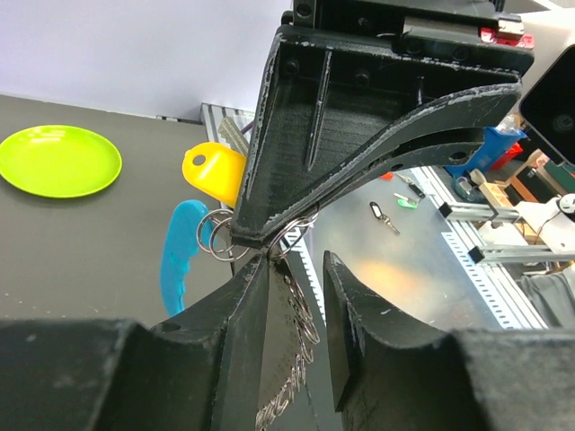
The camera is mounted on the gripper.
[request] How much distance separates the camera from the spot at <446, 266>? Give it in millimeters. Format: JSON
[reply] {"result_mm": 679}
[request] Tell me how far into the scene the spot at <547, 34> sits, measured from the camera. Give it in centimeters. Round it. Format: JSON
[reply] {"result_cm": 14}
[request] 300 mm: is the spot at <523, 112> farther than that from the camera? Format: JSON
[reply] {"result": false}
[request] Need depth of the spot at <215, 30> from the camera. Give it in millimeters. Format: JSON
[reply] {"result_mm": 637}
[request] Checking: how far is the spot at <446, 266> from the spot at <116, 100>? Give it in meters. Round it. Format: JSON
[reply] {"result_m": 0.71}
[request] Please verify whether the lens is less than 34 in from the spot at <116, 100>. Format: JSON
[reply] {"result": true}
